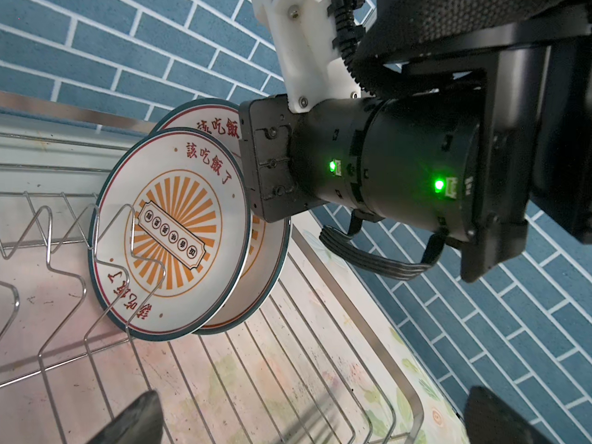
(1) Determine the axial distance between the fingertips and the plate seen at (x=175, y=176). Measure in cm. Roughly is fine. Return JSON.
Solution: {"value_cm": 23}
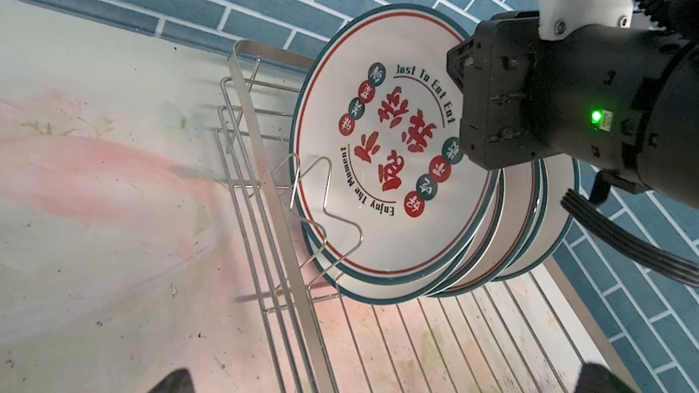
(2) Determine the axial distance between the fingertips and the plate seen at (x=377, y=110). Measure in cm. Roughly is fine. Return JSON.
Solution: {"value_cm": 24}
